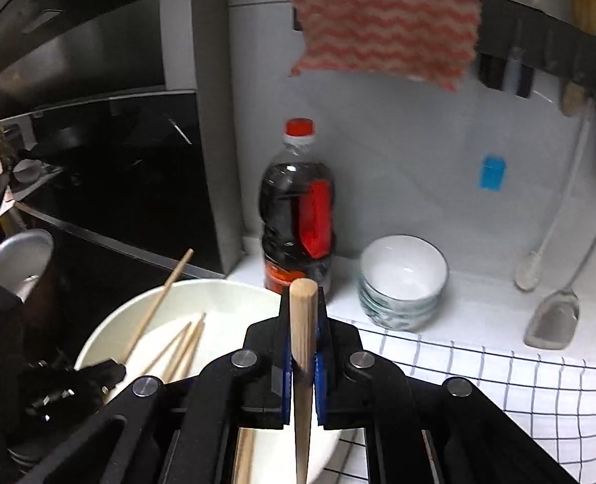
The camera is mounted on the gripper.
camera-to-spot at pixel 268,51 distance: 14 in
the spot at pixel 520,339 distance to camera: 15 in
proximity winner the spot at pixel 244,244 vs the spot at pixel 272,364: the spot at pixel 272,364
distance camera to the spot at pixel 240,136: 17 in
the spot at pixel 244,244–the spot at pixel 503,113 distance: 18 in
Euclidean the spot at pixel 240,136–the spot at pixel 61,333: 15 in
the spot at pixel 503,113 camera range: 11 in
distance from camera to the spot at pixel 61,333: 12 in
